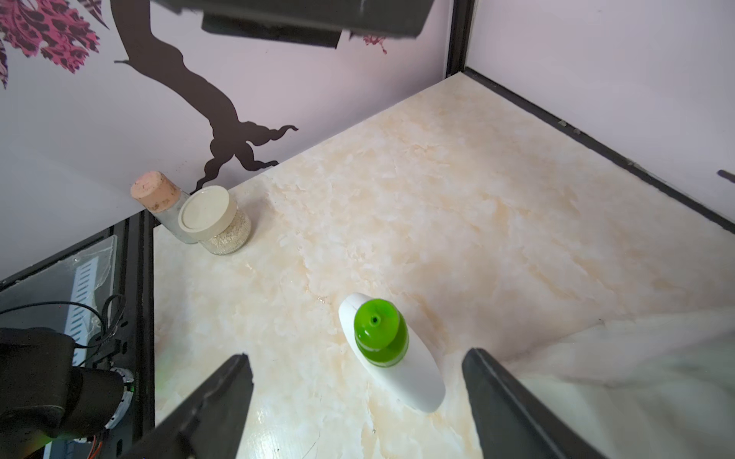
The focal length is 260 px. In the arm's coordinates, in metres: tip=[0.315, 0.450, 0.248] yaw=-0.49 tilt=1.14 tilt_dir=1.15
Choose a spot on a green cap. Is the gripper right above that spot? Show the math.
Green cap: pixel (381, 330)
Spot straight below the gripper: (390, 414)
Offset right in the image ≈ 0.007 m (as if seen from straight overhead; perspective puts the point's pixel left of the landing spot)
Offset up in the image ≈ 0.021 m
Image right, in the arm's axes = (cos(yaw), sin(yaw)) = (cos(-0.49), sin(-0.49)) = (0.882, -0.471)
Image up, in the arm's axes = (-sin(yaw), cos(yaw)) = (0.471, 0.882)
Move = offset right · image right + offset up · image up = 0.007 · (0.882, -0.471) + 0.021 · (0.471, 0.882) = (0.016, 0.015) m
Target = tip + move = (0.315, 0.450) + (0.016, 0.015) = (0.331, 0.465) m
Distance to move = √(0.016² + 0.015²) = 0.022 m
Lined up (within 0.02 m)? 0.022 ≥ 0.02, so no
